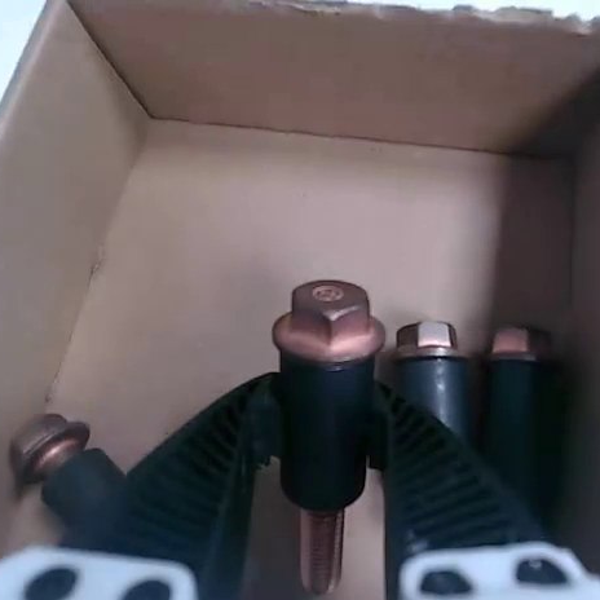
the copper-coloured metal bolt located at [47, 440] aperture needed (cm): 2
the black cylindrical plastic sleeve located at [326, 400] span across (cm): 2
